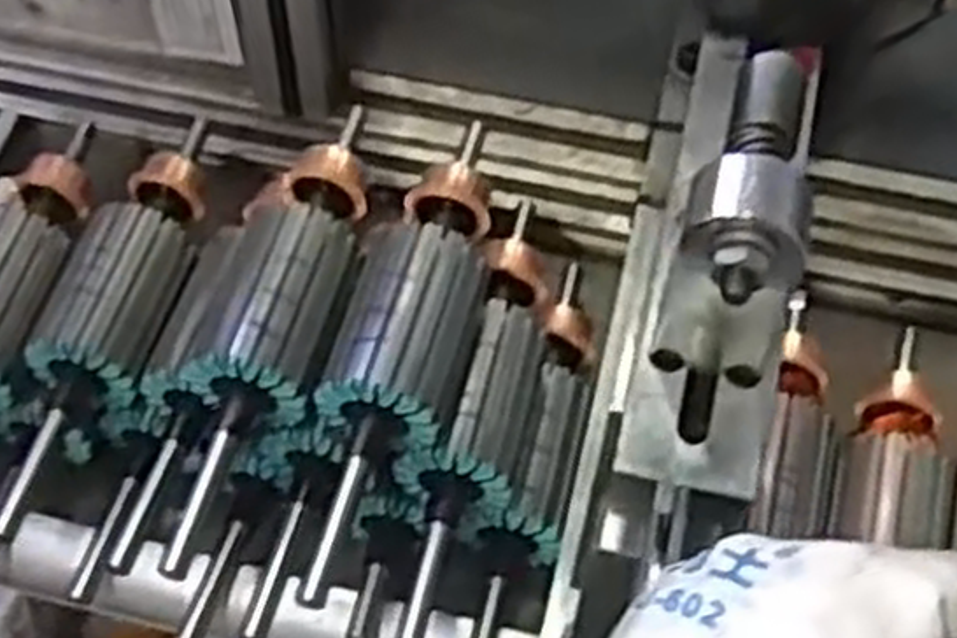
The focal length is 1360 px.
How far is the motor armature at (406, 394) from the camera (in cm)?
57.1
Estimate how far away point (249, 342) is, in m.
0.543
